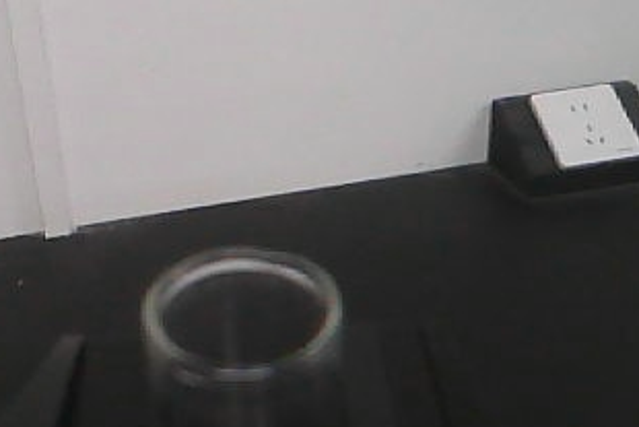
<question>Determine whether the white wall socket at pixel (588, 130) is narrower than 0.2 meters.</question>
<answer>yep</answer>
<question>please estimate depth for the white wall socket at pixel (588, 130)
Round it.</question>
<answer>0.96 meters</answer>
